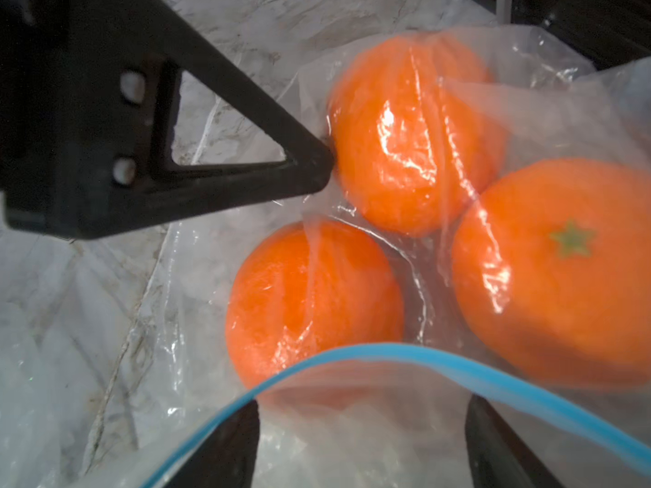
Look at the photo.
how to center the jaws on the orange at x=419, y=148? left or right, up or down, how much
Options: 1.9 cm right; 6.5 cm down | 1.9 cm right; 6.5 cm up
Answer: 1.9 cm right; 6.5 cm up
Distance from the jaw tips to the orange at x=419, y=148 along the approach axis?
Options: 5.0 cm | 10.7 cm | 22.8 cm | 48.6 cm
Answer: 5.0 cm
